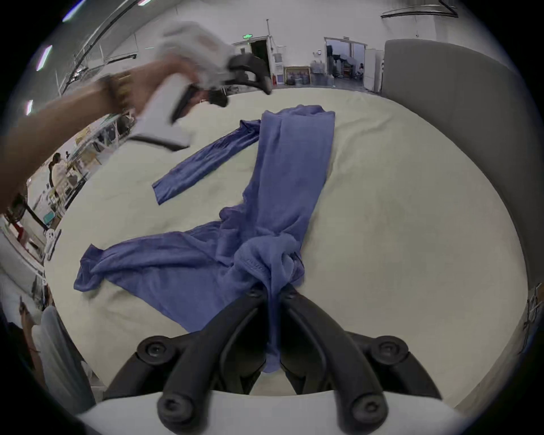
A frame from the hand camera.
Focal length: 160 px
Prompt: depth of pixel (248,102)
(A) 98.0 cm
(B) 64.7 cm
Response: (B) 64.7 cm

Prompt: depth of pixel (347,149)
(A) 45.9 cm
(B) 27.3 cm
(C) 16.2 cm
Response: (B) 27.3 cm

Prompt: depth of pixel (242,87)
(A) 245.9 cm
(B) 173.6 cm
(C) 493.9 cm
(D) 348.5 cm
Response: (C) 493.9 cm

